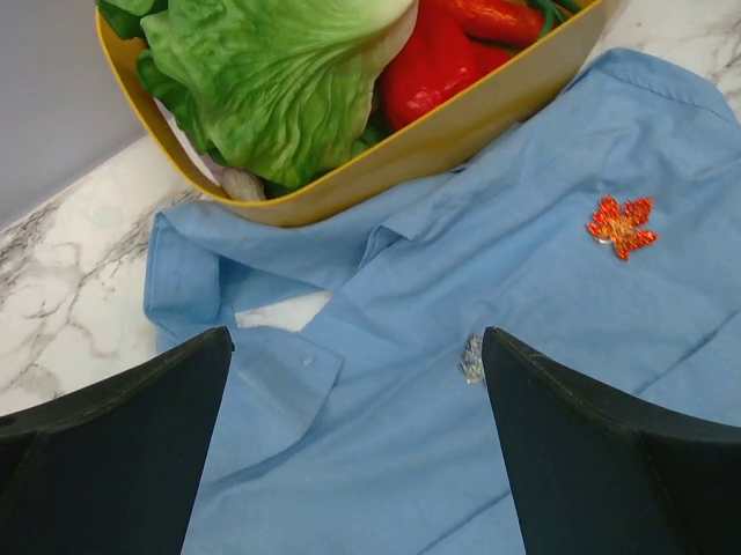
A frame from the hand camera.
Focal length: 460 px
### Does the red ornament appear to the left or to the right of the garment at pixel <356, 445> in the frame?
right

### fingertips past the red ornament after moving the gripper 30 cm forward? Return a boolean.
true

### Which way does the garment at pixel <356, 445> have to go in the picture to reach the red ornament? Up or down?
up

